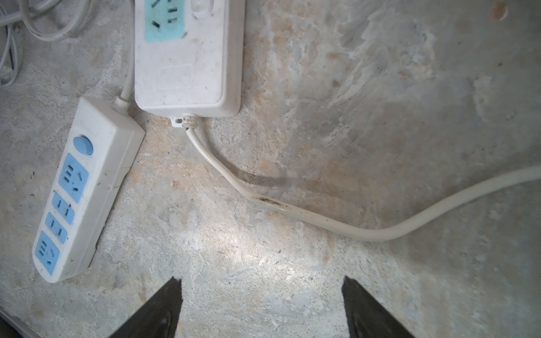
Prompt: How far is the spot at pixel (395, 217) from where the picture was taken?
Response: About 12.7 centimetres.

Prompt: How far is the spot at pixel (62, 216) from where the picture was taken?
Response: About 18.9 centimetres.

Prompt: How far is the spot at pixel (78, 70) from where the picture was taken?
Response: About 20.7 centimetres.

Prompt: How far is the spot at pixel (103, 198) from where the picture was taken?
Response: About 18.7 centimetres.

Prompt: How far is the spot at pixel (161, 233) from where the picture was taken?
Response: About 18.8 centimetres.

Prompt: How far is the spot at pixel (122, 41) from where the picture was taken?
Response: About 18.5 centimetres.

